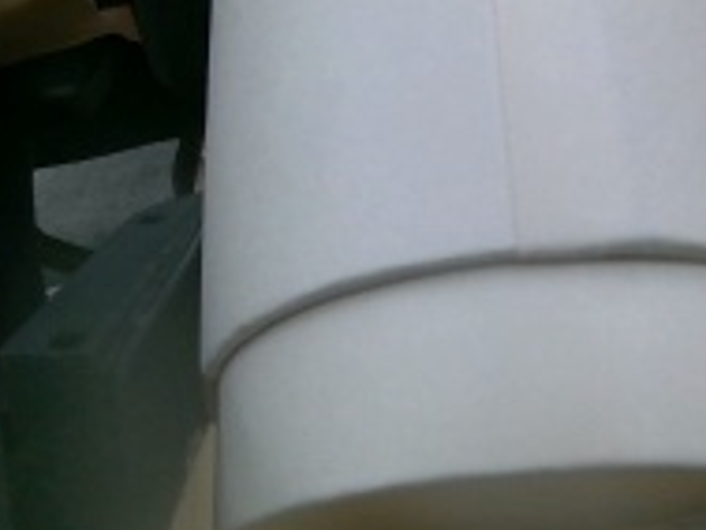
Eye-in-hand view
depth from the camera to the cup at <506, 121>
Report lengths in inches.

Its depth is about 2.1in.

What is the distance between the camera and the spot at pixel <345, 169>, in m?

It's about 0.056m away.

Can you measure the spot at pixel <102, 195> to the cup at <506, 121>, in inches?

It's about 66.6in.

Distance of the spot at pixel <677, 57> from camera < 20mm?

no

